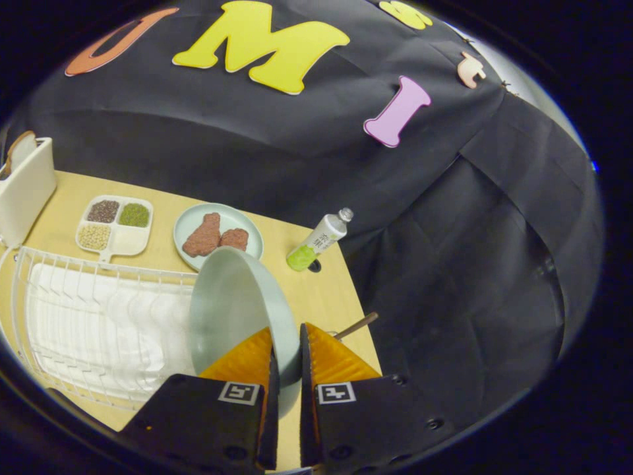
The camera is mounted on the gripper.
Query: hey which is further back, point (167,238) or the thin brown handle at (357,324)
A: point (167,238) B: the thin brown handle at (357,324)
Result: A
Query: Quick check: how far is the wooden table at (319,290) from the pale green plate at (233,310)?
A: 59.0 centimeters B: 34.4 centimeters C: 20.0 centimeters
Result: B
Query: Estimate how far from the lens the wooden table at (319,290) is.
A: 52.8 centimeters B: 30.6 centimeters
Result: A
